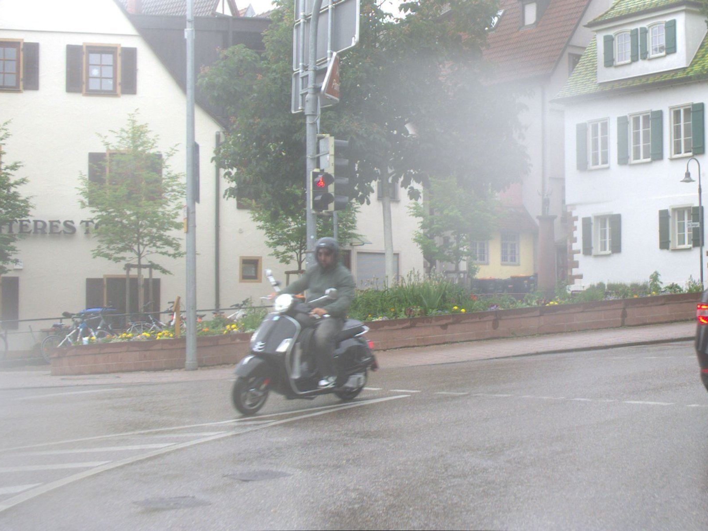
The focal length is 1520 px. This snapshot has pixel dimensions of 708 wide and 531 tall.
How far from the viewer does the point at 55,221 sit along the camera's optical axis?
130 ft

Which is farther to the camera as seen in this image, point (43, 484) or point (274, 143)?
point (274, 143)

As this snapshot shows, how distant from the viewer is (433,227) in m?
49.9

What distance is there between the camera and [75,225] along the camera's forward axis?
39.9 m

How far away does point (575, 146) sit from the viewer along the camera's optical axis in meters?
61.9

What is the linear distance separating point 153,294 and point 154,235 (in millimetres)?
1530

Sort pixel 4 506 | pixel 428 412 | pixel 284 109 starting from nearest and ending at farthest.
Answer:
pixel 4 506, pixel 428 412, pixel 284 109

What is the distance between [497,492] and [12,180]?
97.1 ft

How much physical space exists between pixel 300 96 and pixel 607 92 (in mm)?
28307

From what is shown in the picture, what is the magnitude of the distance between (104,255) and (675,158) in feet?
66.6

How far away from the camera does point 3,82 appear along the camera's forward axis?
1564 inches

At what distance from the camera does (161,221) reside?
36.9 m

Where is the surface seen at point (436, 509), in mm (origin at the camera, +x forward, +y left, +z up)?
(8357, -452, -1334)

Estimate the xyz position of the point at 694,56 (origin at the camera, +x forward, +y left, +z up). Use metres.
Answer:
(49.58, -11.15, 6.82)

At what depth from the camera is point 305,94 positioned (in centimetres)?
2266

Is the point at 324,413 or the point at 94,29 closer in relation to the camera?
the point at 324,413

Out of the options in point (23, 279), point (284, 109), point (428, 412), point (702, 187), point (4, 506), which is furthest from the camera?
point (702, 187)

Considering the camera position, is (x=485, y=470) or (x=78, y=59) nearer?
(x=485, y=470)

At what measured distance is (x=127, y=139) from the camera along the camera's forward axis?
40244mm

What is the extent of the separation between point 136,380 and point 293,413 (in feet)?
20.3

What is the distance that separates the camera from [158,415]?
14.5 m

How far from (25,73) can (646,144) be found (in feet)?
68.5

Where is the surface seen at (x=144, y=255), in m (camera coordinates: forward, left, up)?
(40.23, 5.56, 0.27)
